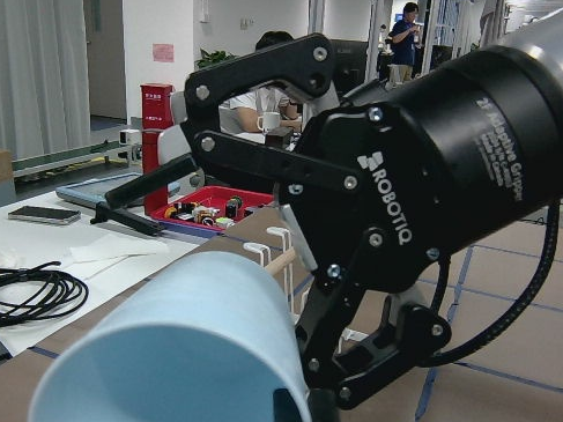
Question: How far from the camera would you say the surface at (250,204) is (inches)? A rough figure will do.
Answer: 58 in.

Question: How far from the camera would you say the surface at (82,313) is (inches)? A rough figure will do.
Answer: 36 in.

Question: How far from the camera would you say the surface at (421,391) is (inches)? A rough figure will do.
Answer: 26 in.

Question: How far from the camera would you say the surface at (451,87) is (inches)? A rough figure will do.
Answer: 8 in.

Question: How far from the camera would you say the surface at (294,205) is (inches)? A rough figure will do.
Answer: 8 in.

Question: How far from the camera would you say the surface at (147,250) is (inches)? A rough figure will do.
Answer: 47 in.

